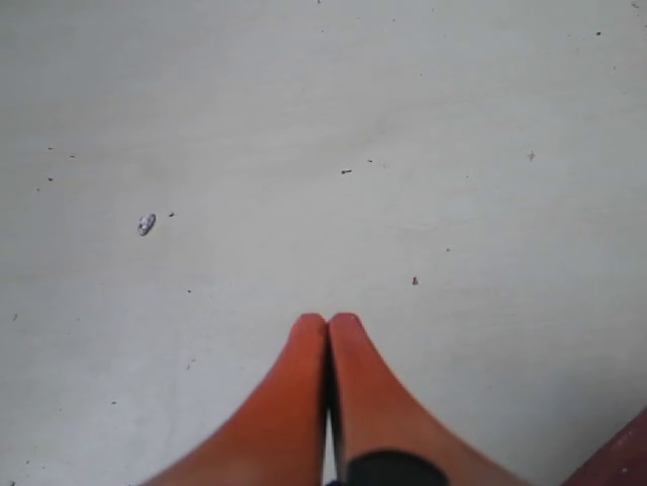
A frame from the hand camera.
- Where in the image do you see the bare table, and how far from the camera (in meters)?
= (302, 152), 0.341 meters
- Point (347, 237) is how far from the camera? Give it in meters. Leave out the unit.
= 0.309
